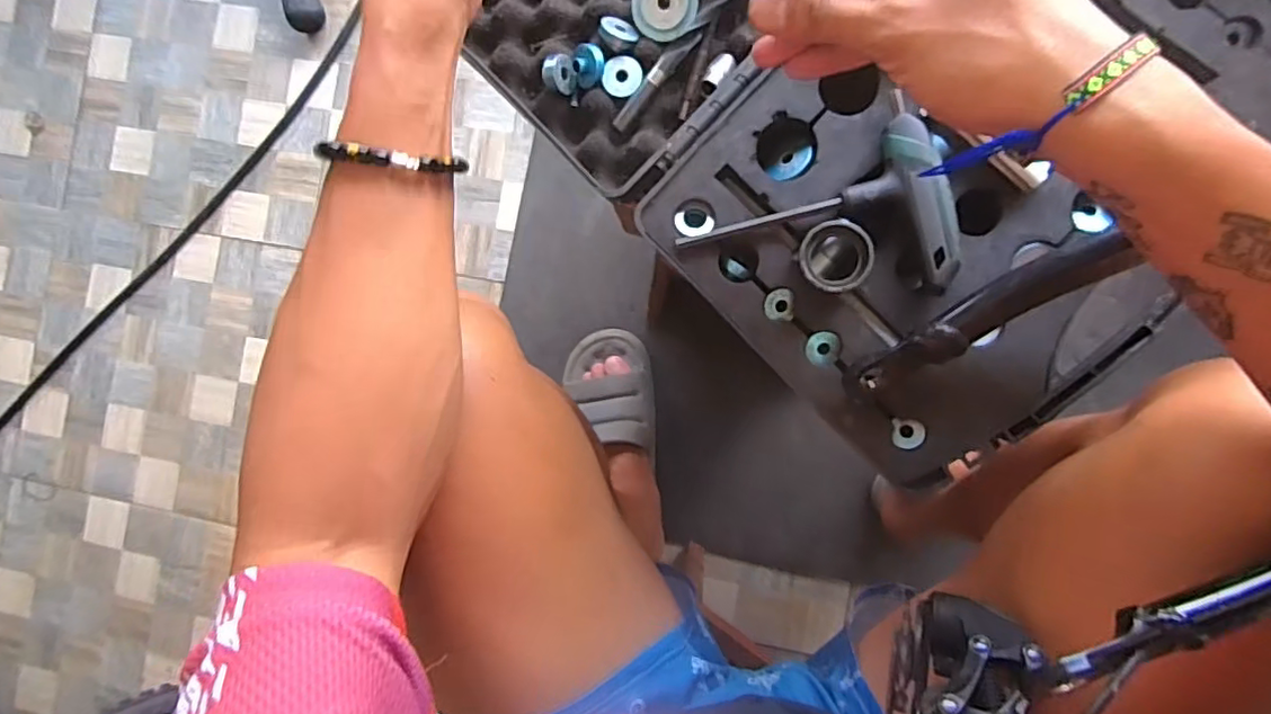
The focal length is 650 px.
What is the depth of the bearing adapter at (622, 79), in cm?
41.4
